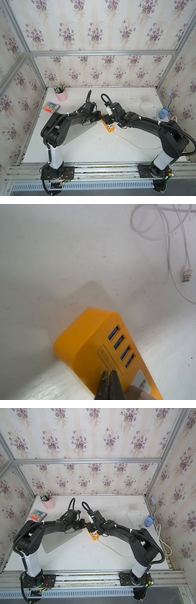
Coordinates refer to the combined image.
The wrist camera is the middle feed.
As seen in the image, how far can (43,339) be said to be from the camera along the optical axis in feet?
0.338

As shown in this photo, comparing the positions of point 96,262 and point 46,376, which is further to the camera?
point 96,262

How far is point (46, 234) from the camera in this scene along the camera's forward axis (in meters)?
0.102

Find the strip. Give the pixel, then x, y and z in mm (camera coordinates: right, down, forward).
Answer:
(86, 344), at (-7, 26, 90)

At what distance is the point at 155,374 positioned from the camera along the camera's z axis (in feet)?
0.641

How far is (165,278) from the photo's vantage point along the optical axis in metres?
0.203

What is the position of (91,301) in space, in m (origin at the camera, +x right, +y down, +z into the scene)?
(-0.005, -0.001, 0.126)

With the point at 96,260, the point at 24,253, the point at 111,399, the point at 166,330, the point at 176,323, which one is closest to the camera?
the point at 111,399

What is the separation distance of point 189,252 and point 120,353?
0.258 metres

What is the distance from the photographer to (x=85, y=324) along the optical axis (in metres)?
0.105

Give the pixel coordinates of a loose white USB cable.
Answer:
(186, 241)

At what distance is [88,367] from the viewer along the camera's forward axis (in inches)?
3.57

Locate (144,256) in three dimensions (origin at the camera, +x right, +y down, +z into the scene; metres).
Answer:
(0.060, -0.054, 0.170)

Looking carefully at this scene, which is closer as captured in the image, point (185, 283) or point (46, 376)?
point (46, 376)

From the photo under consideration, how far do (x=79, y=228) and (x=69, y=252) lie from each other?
0.022 meters

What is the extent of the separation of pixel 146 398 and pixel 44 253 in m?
0.123

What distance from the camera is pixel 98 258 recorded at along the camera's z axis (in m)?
0.128

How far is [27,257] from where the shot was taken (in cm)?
9.5

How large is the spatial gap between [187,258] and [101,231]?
21.2cm
